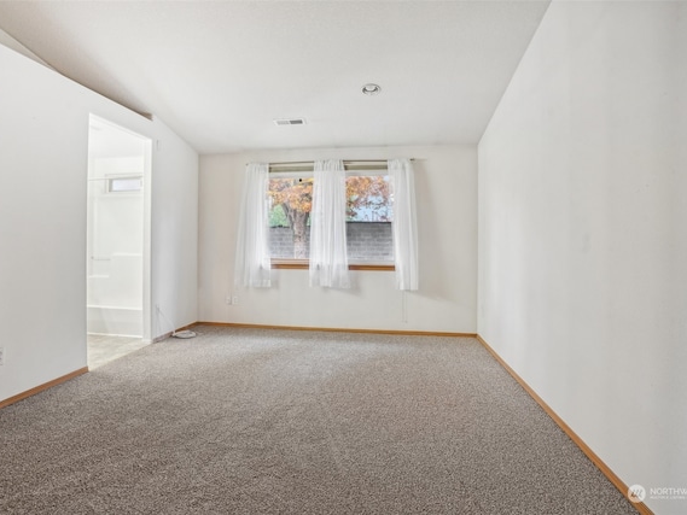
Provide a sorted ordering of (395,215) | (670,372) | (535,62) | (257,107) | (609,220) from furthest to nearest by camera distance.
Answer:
(395,215)
(257,107)
(535,62)
(609,220)
(670,372)

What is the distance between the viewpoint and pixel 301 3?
2.37m

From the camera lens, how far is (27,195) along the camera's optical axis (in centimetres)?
238

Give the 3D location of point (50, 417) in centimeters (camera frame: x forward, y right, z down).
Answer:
(210, -177, 97)

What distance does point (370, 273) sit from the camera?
445 centimetres

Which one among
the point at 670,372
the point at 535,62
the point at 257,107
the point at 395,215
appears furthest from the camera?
the point at 395,215

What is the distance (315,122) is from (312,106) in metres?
0.29

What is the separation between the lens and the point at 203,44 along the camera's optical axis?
272 cm

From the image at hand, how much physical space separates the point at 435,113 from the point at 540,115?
54.7 inches

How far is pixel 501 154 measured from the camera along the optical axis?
3.29 m

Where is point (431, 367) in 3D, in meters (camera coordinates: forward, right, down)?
(3.21, 0.77, 0.97)

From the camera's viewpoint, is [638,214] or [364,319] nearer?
[638,214]

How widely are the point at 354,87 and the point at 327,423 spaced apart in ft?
9.12

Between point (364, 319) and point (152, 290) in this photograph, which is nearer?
point (152, 290)

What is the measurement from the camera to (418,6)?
7.79 feet

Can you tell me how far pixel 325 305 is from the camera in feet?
14.8

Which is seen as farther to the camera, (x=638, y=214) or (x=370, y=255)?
(x=370, y=255)

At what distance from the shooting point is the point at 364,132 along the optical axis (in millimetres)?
4058

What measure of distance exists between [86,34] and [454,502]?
12.5 ft

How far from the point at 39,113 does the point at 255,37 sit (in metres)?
1.63

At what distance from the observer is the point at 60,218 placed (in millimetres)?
2641

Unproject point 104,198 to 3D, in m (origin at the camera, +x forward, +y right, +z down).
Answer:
(4.25, -2.90, -0.72)

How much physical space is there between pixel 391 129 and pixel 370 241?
134 centimetres
